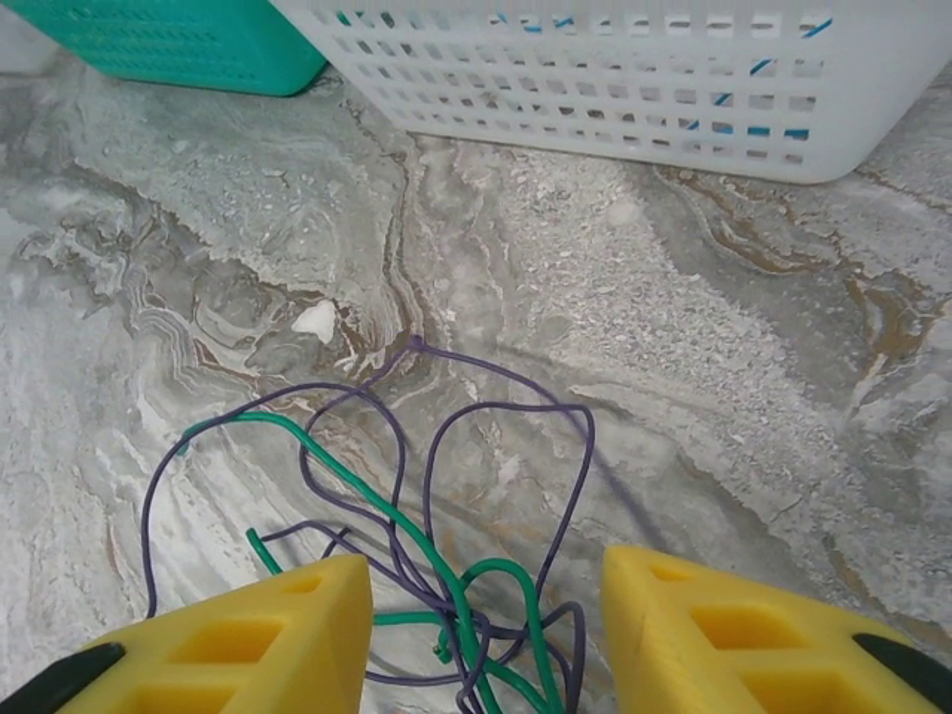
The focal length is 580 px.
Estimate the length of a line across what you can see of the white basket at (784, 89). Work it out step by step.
True size ~ 19.4 cm
Edge pixels: (362, 91), (921, 91)
Apparent size = 921 - 362 = 559 px
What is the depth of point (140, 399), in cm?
24.2
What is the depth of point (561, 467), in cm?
17.7
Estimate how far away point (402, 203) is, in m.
0.254
